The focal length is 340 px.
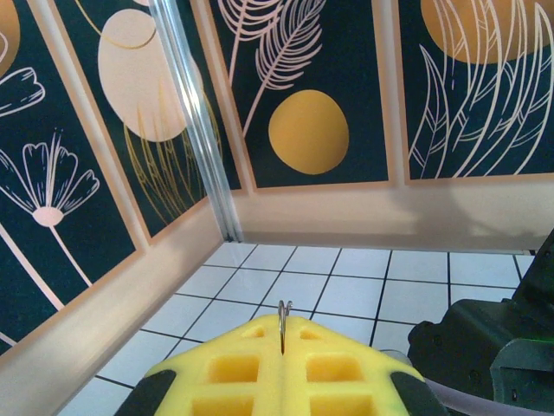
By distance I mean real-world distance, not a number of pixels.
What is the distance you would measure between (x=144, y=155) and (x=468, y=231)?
66.4 centimetres

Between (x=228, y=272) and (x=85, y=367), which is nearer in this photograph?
(x=85, y=367)

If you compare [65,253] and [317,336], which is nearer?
[317,336]

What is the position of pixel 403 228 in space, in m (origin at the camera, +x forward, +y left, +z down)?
(0.734, -0.276, 0.039)

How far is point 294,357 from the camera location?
69 millimetres

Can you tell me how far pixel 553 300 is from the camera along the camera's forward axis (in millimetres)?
217

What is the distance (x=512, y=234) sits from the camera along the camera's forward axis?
65.2cm

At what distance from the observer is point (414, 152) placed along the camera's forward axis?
25.92 inches

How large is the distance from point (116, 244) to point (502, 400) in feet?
1.963

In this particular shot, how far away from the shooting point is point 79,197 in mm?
552

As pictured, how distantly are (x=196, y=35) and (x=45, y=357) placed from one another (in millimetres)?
647

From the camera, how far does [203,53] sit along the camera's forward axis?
2.396 feet

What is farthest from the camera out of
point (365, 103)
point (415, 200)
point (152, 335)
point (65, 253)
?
point (415, 200)

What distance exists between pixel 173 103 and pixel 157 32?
0.145m

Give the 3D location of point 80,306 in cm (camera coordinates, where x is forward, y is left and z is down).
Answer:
(54.7, 31.5, 15.5)

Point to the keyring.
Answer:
(285,310)

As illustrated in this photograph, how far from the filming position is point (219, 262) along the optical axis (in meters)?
0.771

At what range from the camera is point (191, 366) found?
0.066m
